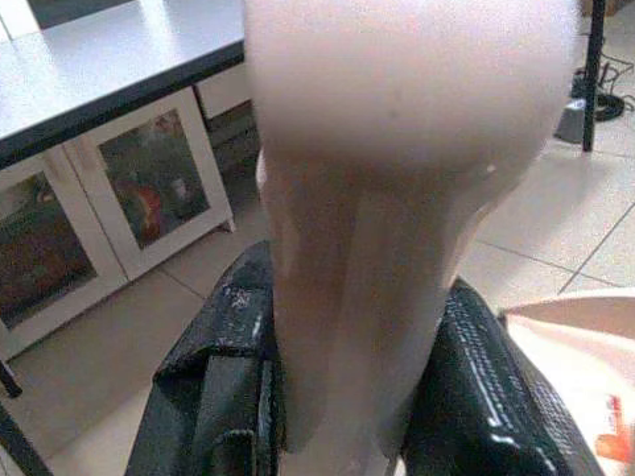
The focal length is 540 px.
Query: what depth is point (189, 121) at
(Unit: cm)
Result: 129.2 centimeters
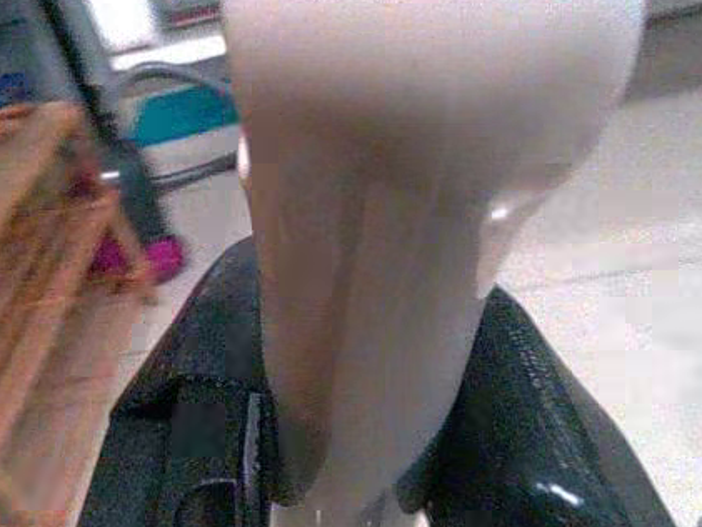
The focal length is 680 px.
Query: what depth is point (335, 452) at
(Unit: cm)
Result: 6.8 centimeters
